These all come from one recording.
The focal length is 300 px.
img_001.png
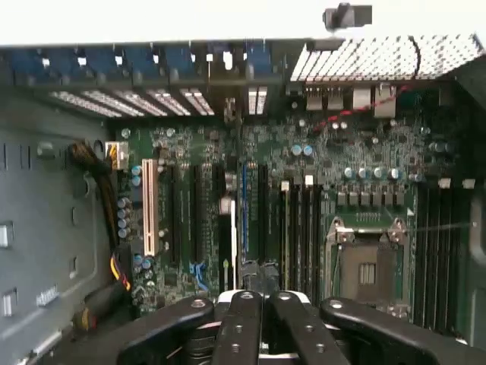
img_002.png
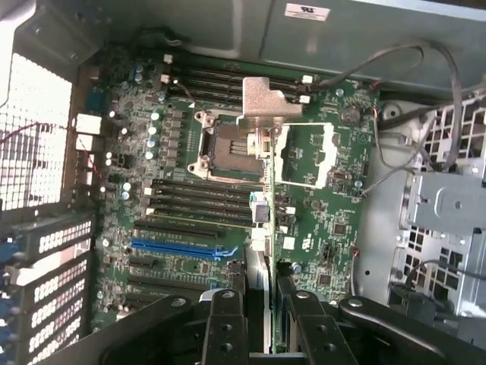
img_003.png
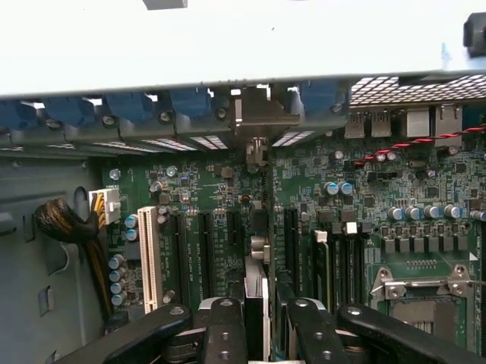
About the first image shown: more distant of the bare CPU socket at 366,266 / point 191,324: the bare CPU socket at 366,266
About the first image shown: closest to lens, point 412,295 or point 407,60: point 407,60
